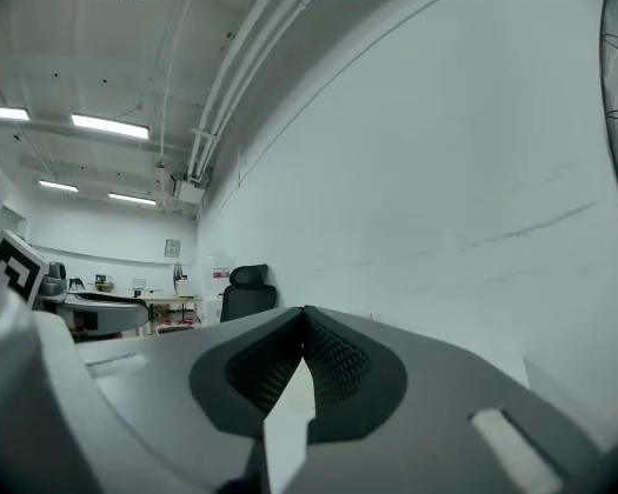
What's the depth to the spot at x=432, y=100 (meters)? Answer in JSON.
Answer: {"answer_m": 0.43}
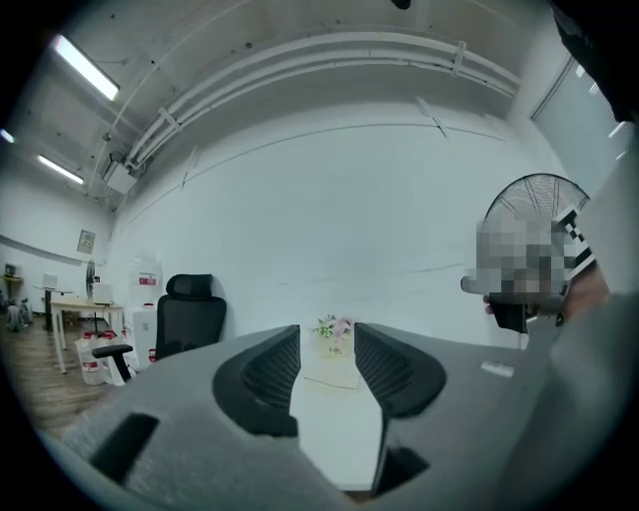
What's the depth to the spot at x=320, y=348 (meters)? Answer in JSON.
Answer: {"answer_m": 0.57}
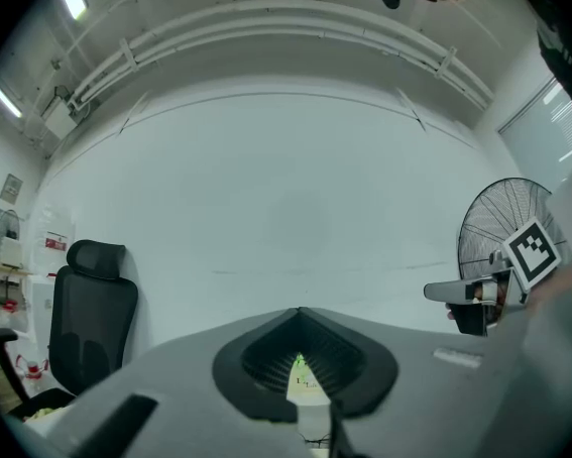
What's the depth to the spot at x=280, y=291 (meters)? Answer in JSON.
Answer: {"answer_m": 0.47}
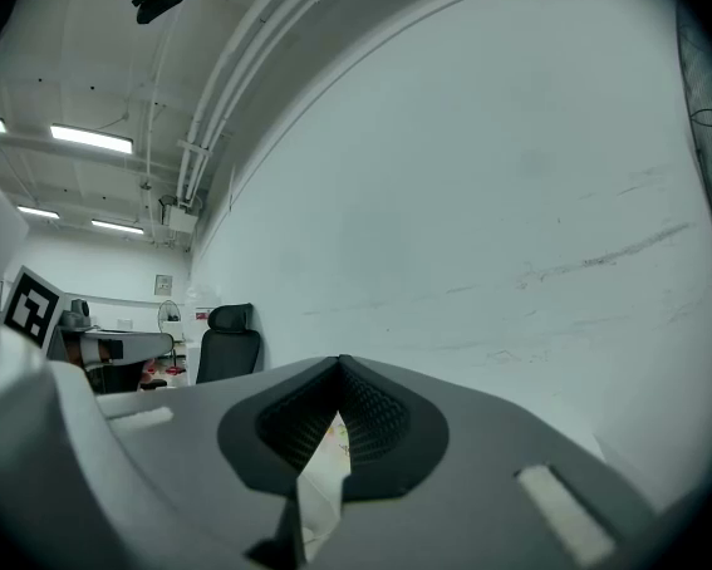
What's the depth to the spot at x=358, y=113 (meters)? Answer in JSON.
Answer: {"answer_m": 0.54}
